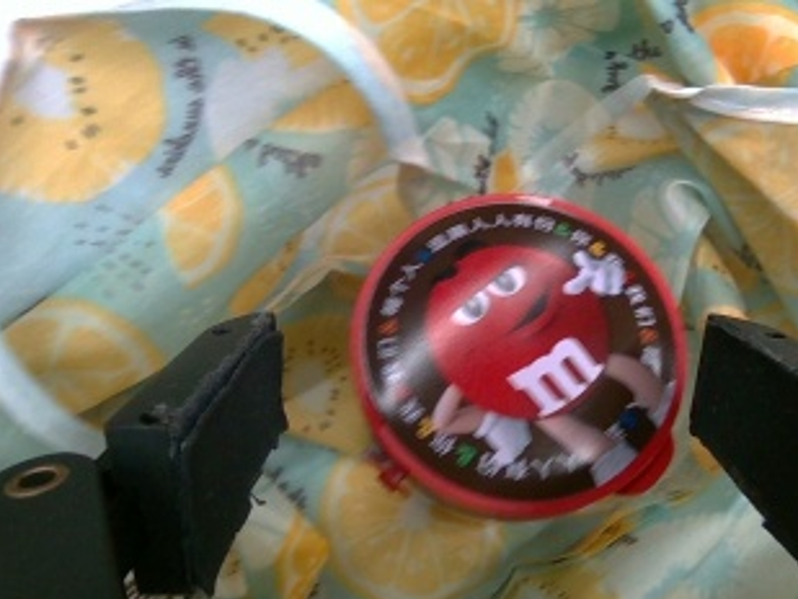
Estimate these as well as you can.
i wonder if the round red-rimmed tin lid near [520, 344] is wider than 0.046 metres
yes
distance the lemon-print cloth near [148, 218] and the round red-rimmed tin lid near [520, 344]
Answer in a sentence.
My estimate is 0.085 metres.
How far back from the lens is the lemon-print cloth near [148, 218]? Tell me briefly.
0.123 metres from the camera.
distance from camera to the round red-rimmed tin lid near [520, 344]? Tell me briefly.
Close to 0.103 metres.
